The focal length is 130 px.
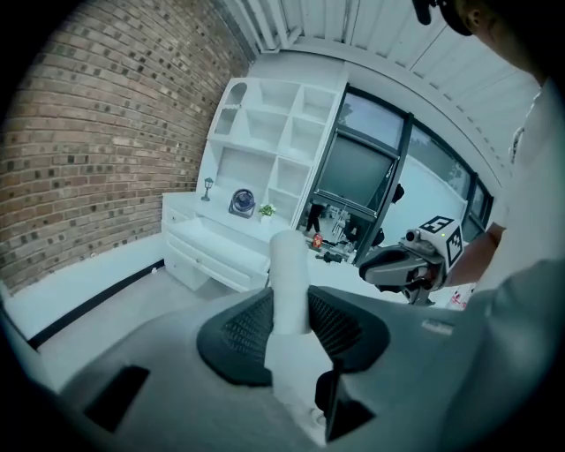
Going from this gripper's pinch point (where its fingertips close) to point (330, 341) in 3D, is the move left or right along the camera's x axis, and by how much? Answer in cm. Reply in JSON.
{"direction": "right", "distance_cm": 2.1}

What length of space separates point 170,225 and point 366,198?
73.26 inches

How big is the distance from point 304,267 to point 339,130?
1.728m

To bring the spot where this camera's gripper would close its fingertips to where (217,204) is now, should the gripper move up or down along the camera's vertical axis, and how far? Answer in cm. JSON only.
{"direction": "up", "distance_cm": 21.2}

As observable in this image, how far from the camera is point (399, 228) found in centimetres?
146.4

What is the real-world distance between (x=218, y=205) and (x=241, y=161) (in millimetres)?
577

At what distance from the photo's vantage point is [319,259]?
4.900ft

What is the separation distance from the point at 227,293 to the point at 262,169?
4.087 ft

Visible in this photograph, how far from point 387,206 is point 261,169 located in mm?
1510

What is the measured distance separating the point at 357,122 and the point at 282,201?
1.356 metres

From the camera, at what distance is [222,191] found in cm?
130.3

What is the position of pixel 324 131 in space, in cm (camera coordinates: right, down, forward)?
(27.7, -67.0, 82.2)

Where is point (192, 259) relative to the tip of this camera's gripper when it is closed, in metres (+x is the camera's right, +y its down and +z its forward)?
(-0.446, 0.110, 0.428)

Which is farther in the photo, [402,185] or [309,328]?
[402,185]

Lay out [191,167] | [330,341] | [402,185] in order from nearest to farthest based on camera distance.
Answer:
[330,341] < [191,167] < [402,185]

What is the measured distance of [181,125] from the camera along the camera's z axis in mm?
764

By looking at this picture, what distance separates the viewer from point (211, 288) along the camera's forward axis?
1.074 metres

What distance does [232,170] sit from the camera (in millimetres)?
1301

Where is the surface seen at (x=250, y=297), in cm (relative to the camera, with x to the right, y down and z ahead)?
(-2.4, 4.9, 8.1)

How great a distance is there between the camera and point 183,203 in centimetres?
78.6

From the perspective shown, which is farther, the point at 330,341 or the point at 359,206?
the point at 359,206

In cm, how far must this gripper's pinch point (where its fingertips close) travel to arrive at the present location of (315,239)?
163.4

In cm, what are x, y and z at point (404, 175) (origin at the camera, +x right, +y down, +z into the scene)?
(151.7, -62.8, 130.7)

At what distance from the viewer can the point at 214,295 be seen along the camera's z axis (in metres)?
1.025

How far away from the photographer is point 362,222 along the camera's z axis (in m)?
1.582

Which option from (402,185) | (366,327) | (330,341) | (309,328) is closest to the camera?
(366,327)

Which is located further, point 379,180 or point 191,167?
point 379,180
